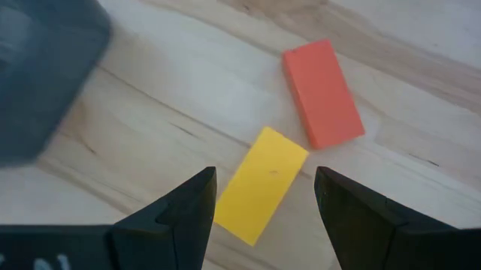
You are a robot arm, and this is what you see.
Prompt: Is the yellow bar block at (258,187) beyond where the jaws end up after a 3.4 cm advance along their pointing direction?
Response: No.

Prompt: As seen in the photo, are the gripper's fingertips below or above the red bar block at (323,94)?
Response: Below.

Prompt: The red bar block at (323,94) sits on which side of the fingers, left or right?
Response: right

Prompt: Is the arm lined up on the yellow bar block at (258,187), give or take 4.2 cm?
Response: Yes.

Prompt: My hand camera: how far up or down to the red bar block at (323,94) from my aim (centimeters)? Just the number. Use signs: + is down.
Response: -2.9

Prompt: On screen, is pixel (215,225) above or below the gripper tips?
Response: Below.

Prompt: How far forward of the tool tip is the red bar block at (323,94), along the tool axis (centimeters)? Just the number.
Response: 4.3

